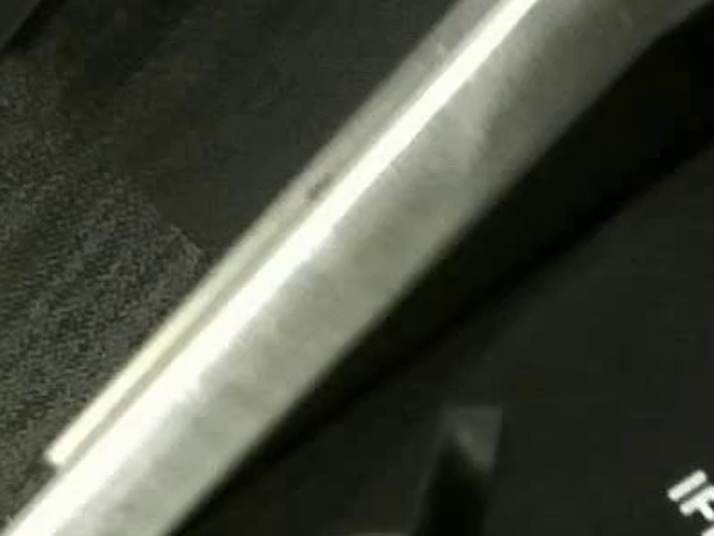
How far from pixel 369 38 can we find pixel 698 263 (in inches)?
35.56

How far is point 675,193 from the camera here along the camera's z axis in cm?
23.6

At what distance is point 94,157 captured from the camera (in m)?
1.186

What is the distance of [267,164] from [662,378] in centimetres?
93.1

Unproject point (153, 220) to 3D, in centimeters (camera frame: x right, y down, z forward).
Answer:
(-16.6, -3.8, 118.9)

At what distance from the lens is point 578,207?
0.783 feet

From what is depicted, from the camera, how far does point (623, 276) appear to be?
0.796ft

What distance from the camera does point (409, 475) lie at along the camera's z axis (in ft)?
0.843

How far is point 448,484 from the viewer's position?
0.134m

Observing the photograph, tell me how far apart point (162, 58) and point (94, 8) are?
0.211ft

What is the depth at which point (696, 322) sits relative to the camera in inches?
9.50

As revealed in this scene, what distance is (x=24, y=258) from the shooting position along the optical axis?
1.217m

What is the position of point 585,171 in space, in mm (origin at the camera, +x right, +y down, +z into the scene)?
(41, -17, 236)

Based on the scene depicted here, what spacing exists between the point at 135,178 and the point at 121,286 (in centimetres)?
9.5

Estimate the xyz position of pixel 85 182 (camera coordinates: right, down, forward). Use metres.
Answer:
(-0.220, -0.068, 1.193)

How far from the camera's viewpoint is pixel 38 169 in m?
1.197
